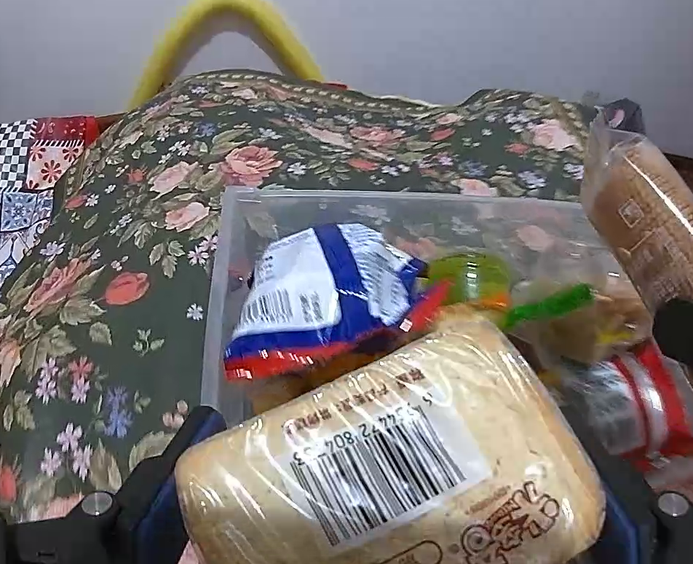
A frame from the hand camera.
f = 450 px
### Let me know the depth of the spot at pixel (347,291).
About 15.2 centimeters.

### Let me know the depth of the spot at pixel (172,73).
About 113.8 centimeters.

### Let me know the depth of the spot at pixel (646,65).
About 127.0 centimeters.

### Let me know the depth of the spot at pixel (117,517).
About 6.9 centimeters.

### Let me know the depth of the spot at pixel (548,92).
About 135.7 centimeters.

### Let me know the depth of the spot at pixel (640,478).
About 6.9 centimeters.

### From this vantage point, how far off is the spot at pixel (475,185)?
It's roughly 36.9 centimeters from the lens.

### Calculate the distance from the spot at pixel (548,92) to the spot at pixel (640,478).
I get 160.5 centimeters.

